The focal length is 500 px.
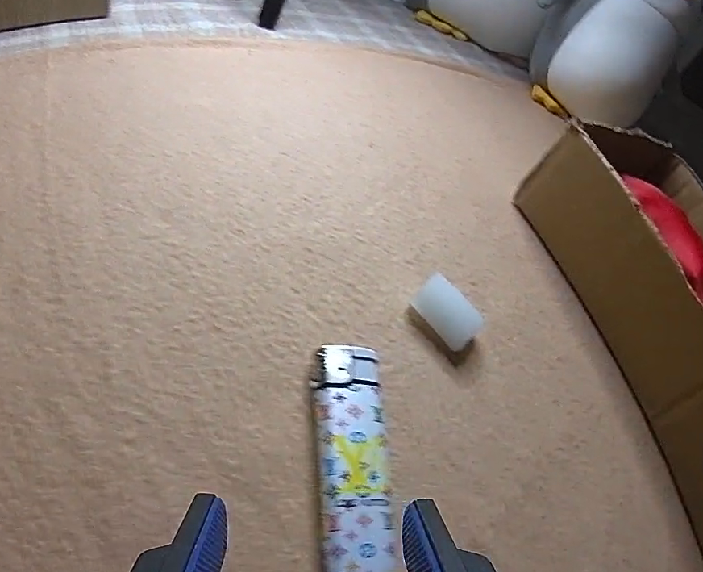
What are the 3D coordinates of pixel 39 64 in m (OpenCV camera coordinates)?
(-0.175, -0.140, 0.230)

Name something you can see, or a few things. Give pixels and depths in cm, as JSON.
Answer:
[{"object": "peach-coloured felt-covered table", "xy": [30, 311], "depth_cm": 14.7}, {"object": "slim white lighter", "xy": [356, 473], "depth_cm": 14.5}, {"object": "small translucent white plastic cylinder", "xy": [445, 317], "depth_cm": 20.1}]

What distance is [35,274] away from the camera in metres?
0.16

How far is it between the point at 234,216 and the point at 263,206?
0.01 meters

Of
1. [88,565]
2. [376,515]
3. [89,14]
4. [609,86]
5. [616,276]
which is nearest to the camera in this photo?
[88,565]

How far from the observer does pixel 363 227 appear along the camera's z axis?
228mm

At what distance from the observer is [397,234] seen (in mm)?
233

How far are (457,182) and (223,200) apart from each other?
0.14 metres

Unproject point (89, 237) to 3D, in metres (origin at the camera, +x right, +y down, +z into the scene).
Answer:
(-0.100, -0.022, 0.173)

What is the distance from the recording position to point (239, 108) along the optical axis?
0.25 metres

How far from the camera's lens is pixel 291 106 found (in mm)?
270

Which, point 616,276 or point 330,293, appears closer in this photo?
point 330,293

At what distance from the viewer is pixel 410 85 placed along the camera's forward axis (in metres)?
0.34

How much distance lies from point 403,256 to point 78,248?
0.14 meters

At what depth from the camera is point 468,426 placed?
18.4 cm

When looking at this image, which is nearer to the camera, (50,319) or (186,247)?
(50,319)

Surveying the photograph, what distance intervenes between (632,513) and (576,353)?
0.09 metres

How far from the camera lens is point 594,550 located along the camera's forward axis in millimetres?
171
